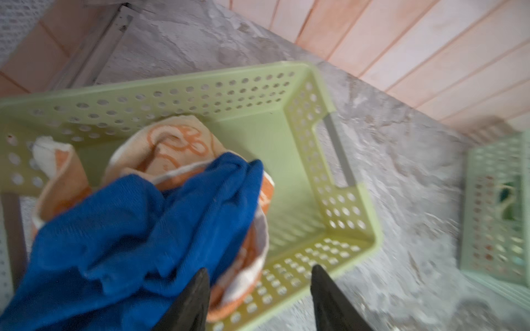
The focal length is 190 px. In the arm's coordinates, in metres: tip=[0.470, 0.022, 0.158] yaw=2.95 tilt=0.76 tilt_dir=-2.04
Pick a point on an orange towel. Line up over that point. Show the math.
Orange towel: pixel (178, 143)
Spot straight below the gripper: (235, 254)
Gap right in the picture ≈ -0.059 m
Gap up in the picture ≈ 0.098 m
Picture right, in the arm's axes = (cos(yaw), sin(yaw)) = (cos(2.95), sin(2.95)) = (-0.982, 0.190)
Picture up, in the arm's axes = (-sin(yaw), cos(yaw)) = (-0.190, -0.982)
Move = gap right · picture right + gap up · picture up = -0.059 · (-0.982, 0.190) + 0.098 · (-0.190, -0.982) = (0.039, -0.107) m
Goal = tip + move = (0.470, 0.022) + (0.039, -0.107) = (0.509, -0.085) m
Length of the move = √(0.039² + (-0.107)²) = 0.114 m
Lined up to begin with (within 0.02 m)? 0.114 ≥ 0.02, so no
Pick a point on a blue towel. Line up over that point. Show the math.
Blue towel: pixel (128, 229)
Spot straight below the gripper: (235, 254)
Gap right in the picture ≈ -0.078 m
Gap up in the picture ≈ 0.022 m
Picture right, in the arm's axes = (cos(yaw), sin(yaw)) = (cos(2.95), sin(2.95)) = (-0.982, 0.190)
Picture up, in the arm's axes = (-sin(yaw), cos(yaw)) = (-0.190, -0.982)
Move = gap right · picture right + gap up · picture up = -0.078 · (-0.982, 0.190) + 0.022 · (-0.190, -0.982) = (0.072, -0.036) m
Goal = tip + move = (0.470, 0.022) + (0.072, -0.036) = (0.542, -0.014) m
Length of the move = √(0.072² + (-0.036)²) = 0.080 m
Lined up to begin with (within 0.02 m)? 0.080 ≥ 0.02, so no
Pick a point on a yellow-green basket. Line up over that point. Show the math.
Yellow-green basket: pixel (201, 95)
Spot straight below the gripper: (235, 254)
Gap right in the picture ≈ -0.041 m
Gap up in the picture ≈ 0.151 m
Picture right, in the arm's axes = (cos(yaw), sin(yaw)) = (cos(2.95), sin(2.95)) = (-0.982, 0.190)
Picture up, in the arm's axes = (-sin(yaw), cos(yaw)) = (-0.190, -0.982)
Move = gap right · picture right + gap up · picture up = -0.041 · (-0.982, 0.190) + 0.151 · (-0.190, -0.982) = (0.012, -0.156) m
Goal = tip + move = (0.470, 0.022) + (0.012, -0.156) = (0.482, -0.134) m
Length of the move = √(0.012² + (-0.156)²) = 0.156 m
Lined up to begin with (within 0.02 m)? 0.156 ≥ 0.02, so no
